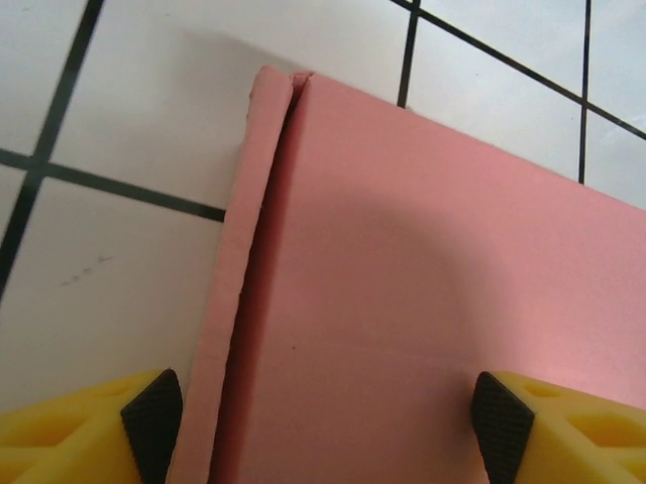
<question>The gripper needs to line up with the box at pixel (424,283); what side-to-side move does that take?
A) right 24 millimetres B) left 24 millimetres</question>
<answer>A</answer>
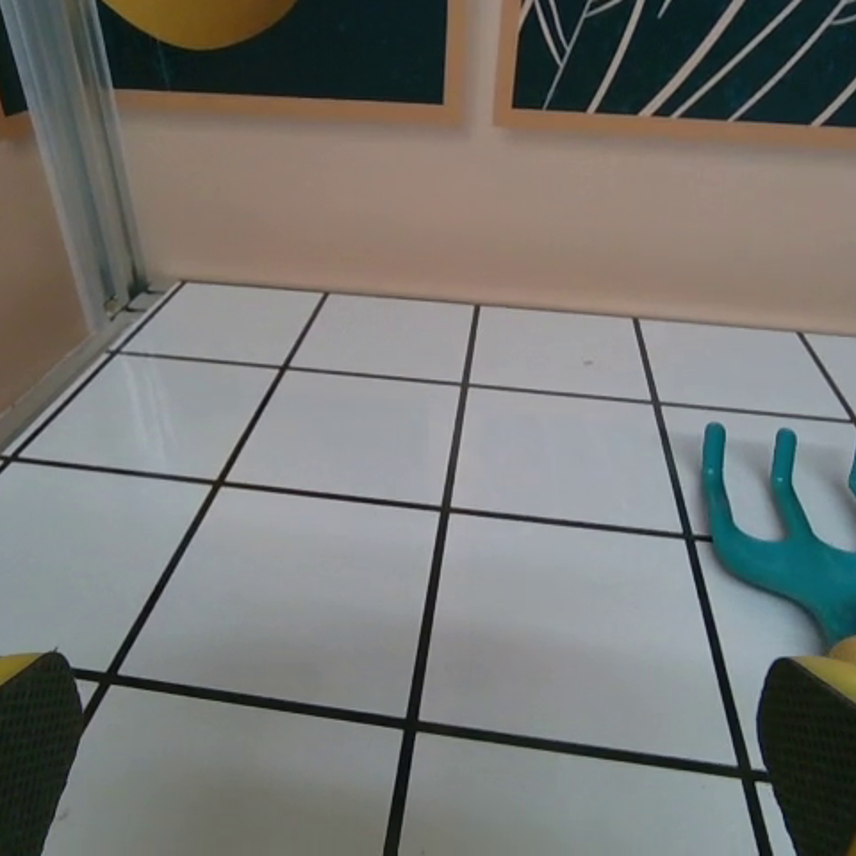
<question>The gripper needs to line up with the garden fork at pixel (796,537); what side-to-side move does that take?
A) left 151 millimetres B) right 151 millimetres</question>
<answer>B</answer>
